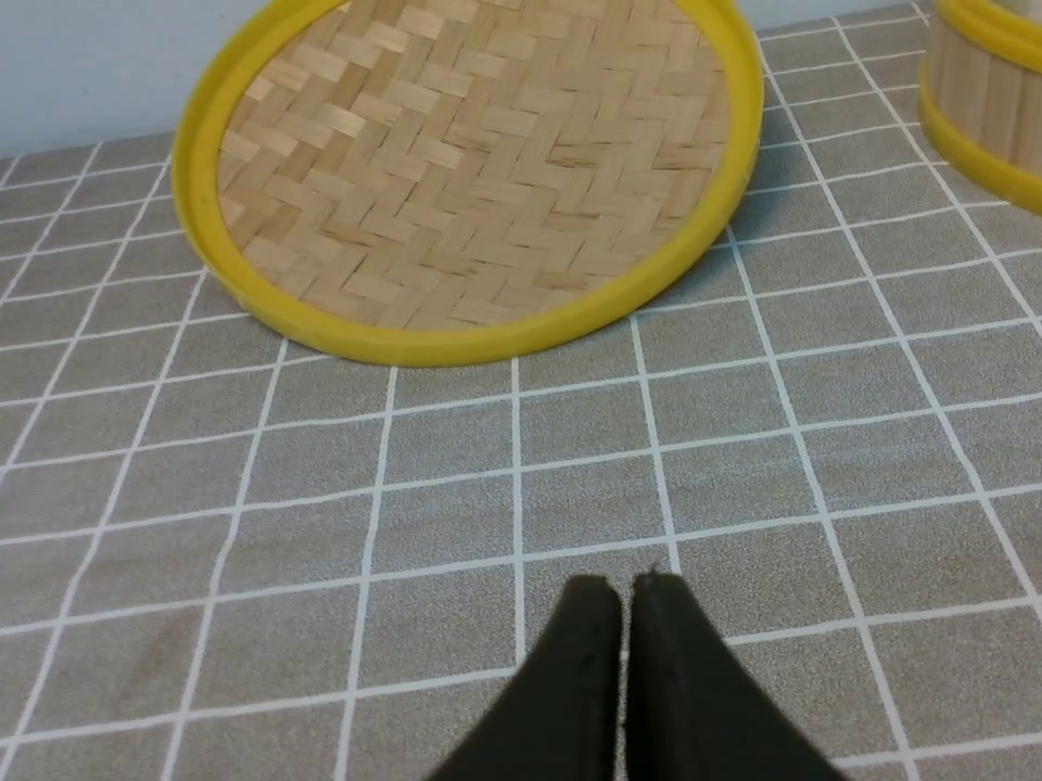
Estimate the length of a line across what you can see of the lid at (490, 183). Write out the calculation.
Real size ≈ 25.3 cm
Edges: (173, 183), (748, 183)
Apparent size = 748 - 173 = 575 px
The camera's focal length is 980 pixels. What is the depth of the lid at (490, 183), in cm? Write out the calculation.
Distance from the camera = focal length · real size / apparent size = 980 · 25.3 / 575 = 43.1 cm
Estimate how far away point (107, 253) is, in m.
0.475
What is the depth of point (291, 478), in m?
0.340
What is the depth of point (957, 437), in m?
0.316
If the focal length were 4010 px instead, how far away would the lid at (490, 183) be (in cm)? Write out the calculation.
Distance from the camera = focal length · real size / apparent size = 4010 · 25.3 / 575 = 176.4 cm
